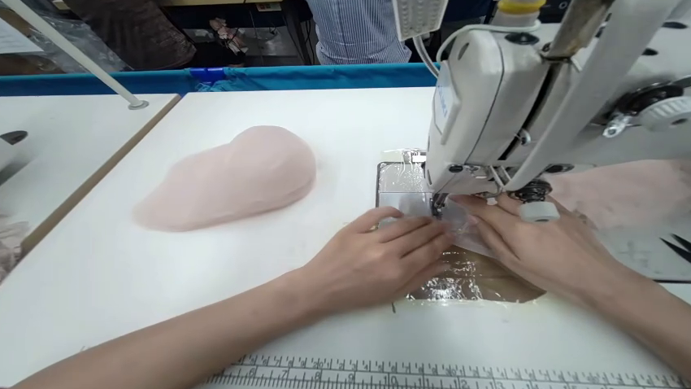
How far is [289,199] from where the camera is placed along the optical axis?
301 mm

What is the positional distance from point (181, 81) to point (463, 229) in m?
0.697

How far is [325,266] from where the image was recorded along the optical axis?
213 millimetres

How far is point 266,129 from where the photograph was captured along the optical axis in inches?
13.17

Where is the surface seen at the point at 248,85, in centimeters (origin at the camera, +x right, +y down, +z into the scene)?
(-22.2, -33.3, 59.7)

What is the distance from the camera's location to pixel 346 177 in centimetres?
33.0

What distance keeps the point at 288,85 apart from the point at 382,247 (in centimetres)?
54.9

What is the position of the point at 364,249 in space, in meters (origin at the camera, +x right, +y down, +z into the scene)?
(0.016, 0.056, 0.204)

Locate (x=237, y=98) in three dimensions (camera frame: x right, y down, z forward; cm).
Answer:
(-19.3, -23.1, 47.4)

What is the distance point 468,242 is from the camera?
25.1 cm

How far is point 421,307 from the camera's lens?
22.9cm

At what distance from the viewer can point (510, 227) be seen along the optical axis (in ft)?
0.677

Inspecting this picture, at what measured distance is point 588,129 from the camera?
0.343 ft

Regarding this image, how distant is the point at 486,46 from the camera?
0.327 ft
